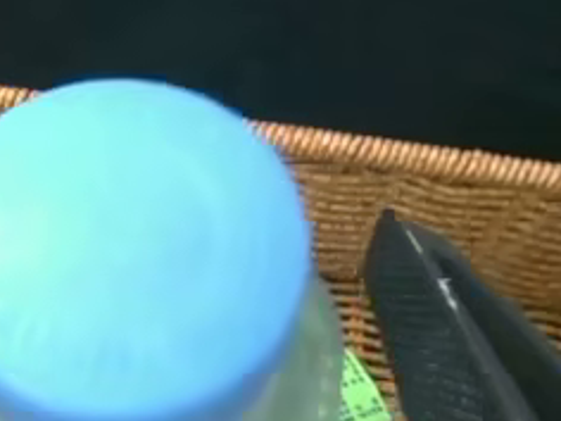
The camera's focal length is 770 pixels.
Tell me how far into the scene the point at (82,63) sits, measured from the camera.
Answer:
34.4 centimetres.
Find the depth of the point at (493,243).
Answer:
27.5 centimetres.
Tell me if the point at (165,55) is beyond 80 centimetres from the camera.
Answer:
No.
